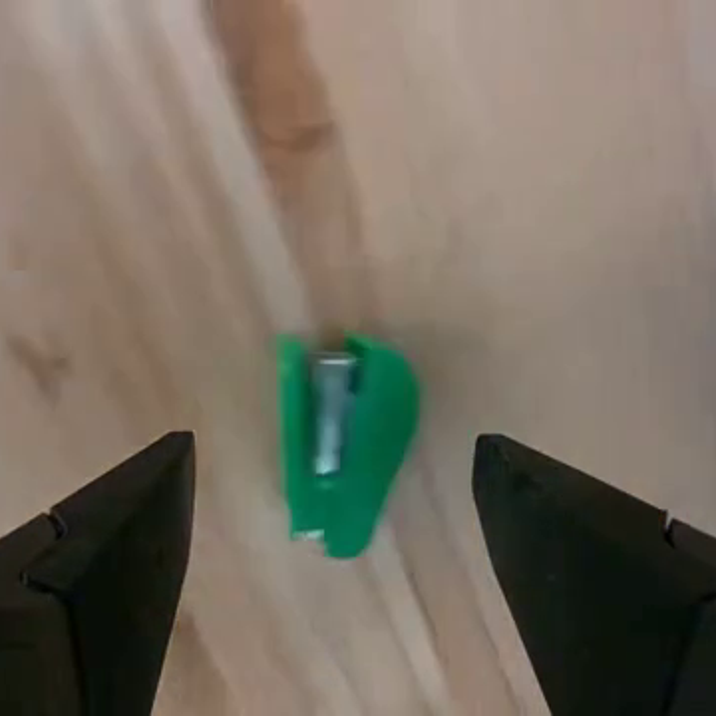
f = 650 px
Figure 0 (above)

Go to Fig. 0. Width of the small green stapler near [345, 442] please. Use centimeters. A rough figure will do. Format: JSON {"estimate_cm": 2}
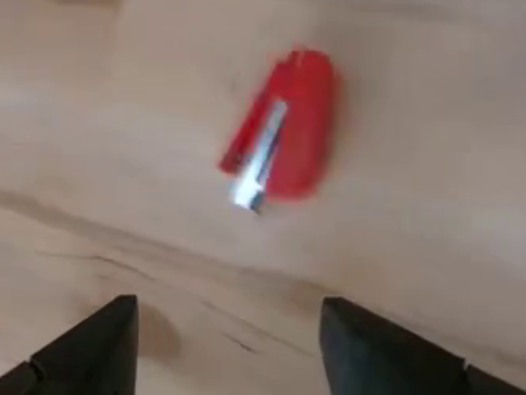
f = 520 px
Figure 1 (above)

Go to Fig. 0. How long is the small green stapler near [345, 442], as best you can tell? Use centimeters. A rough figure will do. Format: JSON {"estimate_cm": 4}
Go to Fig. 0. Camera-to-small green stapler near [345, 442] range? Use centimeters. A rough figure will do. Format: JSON {"estimate_cm": 11}
